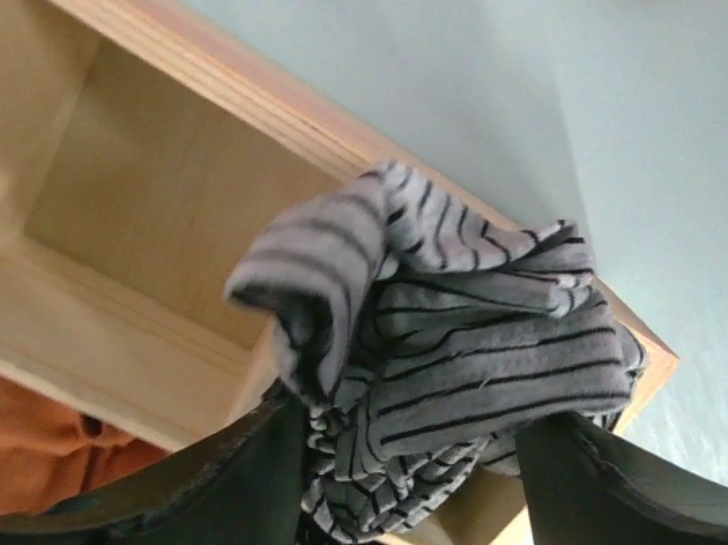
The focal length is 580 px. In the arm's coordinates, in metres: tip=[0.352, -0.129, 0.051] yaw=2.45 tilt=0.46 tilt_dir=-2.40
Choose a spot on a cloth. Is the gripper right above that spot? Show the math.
Cloth: pixel (453, 337)
Spot straight below the gripper: (405, 398)
Offset right in the picture ≈ 0.009 m
Offset up in the picture ≈ 0.025 m
Picture right, in the arm's axes = (cos(yaw), sin(yaw)) = (cos(2.45), sin(2.45)) = (-0.770, 0.638)
Picture up, in the arm's axes = (-sin(yaw), cos(yaw)) = (-0.638, -0.770)
Move = offset right × picture right + offset up × picture up = 0.009 × (-0.770, 0.638) + 0.025 × (-0.638, -0.770) = (-0.023, -0.014) m
Goal = tip + move = (0.352, -0.129) + (-0.023, -0.014) = (0.329, -0.143) m
Distance to move = √((-0.023)² + (-0.014)²) = 0.027 m
Lined up (within 0.02 m)? 0.027 ≥ 0.02, so no
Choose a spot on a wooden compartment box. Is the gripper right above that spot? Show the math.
Wooden compartment box: pixel (111, 142)
Spot straight below the gripper: (405, 398)
Offset right in the picture ≈ -0.077 m
Offset up in the picture ≈ 0.060 m
Picture right, in the arm's axes = (cos(yaw), sin(yaw)) = (cos(2.45), sin(2.45)) = (-0.770, 0.638)
Picture up, in the arm's axes = (-sin(yaw), cos(yaw)) = (-0.638, -0.770)
Move = offset right × picture right + offset up × picture up = -0.077 × (-0.770, 0.638) + 0.060 × (-0.638, -0.770) = (0.021, -0.095) m
Goal = tip + move = (0.352, -0.129) + (0.021, -0.095) = (0.373, -0.224) m
Distance to move = √(0.021² + (-0.095)²) = 0.097 m
Lined up (within 0.02 m)? 0.097 ≥ 0.02, so no
